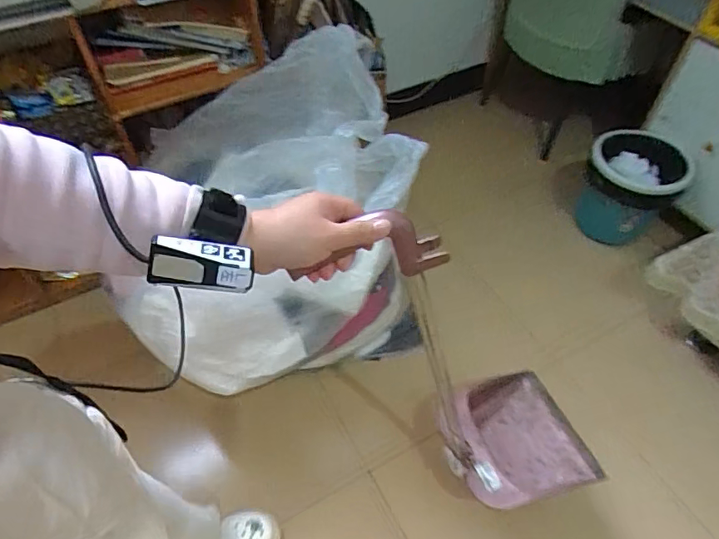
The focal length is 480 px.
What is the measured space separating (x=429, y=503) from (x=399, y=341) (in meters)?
0.405

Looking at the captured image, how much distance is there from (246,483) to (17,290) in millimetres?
860

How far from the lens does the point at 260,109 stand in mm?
1030

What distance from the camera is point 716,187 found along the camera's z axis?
1460 millimetres

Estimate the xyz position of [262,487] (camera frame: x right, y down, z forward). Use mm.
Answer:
(-235, 530, 1177)

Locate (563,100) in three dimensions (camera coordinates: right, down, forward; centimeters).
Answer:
(77.2, -64.0, 183.2)

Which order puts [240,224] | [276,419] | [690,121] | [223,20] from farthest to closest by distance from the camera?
[690,121] > [276,419] > [223,20] > [240,224]

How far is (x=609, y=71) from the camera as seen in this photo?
5.351 ft

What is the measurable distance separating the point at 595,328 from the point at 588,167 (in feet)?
1.699

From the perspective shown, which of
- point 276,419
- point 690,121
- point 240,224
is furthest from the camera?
point 690,121

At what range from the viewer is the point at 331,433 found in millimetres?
1243

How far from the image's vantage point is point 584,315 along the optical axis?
1.422 metres

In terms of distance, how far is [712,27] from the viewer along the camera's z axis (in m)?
1.317

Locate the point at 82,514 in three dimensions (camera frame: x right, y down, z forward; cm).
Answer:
(-18.6, 16.4, 32.5)

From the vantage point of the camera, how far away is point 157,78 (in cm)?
122.7

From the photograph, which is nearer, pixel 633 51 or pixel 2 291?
pixel 2 291

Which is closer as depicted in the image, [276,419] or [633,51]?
[276,419]

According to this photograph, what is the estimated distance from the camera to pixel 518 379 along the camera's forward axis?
1.110m

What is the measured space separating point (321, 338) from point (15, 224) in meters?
0.700

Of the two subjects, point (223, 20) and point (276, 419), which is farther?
point (276, 419)

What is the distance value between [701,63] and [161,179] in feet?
5.218

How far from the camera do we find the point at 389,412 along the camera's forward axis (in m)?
1.253

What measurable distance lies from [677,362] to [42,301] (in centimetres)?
180.7
